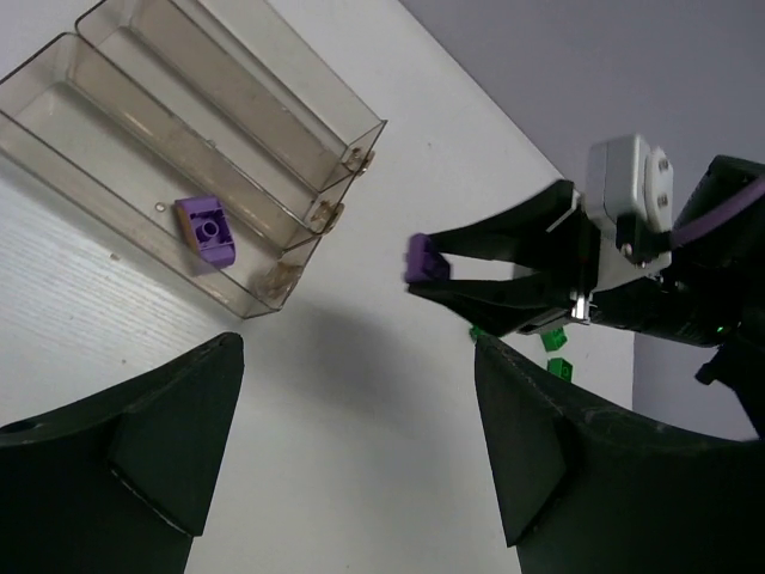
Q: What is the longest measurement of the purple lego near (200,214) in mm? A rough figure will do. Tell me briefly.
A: I'd guess 60 mm.
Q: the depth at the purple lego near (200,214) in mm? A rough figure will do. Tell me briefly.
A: 385 mm from the camera.
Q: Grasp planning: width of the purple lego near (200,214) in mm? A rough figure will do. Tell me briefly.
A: 35 mm
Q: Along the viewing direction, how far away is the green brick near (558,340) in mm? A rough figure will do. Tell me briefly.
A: Maybe 696 mm.
